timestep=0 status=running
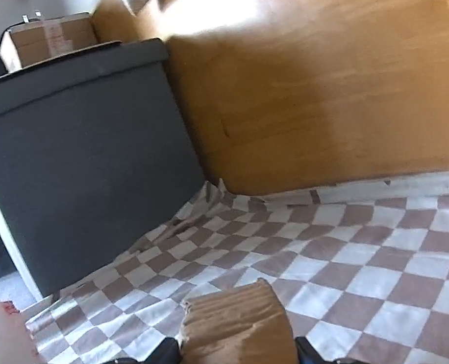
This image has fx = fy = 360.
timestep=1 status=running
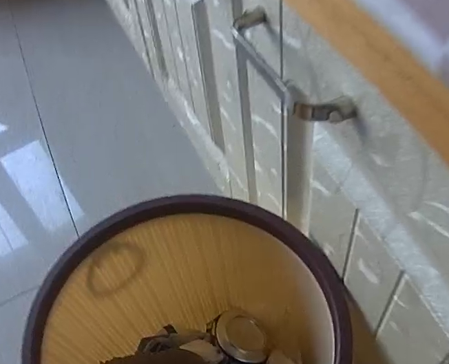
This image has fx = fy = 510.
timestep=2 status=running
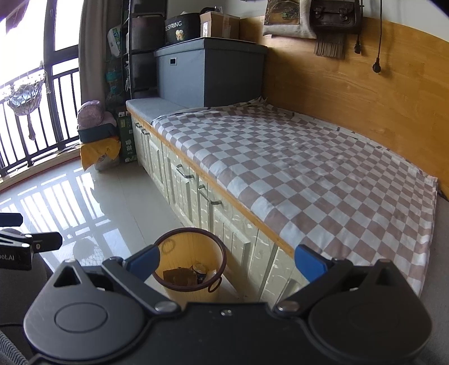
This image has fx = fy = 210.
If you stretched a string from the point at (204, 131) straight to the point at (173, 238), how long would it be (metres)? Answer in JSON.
{"estimate_m": 0.385}
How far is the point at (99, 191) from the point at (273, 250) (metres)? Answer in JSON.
{"estimate_m": 1.344}
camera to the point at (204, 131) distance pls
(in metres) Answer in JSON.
{"estimate_m": 0.688}
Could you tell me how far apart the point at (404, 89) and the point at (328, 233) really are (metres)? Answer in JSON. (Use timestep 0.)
{"estimate_m": 0.188}
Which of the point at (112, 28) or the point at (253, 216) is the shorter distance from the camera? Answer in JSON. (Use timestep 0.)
{"estimate": "point at (253, 216)"}
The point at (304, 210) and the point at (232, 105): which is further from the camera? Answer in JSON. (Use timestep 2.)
{"estimate": "point at (232, 105)"}
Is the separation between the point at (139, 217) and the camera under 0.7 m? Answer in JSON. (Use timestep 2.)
{"estimate": false}
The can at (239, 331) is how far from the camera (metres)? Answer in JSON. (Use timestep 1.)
{"estimate_m": 0.516}
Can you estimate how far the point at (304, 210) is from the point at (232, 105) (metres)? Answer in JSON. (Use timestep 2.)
{"estimate_m": 0.745}
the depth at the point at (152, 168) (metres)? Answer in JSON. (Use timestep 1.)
{"estimate_m": 0.791}
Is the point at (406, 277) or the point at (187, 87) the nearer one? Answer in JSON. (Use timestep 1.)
{"estimate": "point at (406, 277)"}
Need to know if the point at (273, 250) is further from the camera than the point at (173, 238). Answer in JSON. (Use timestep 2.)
{"estimate": false}
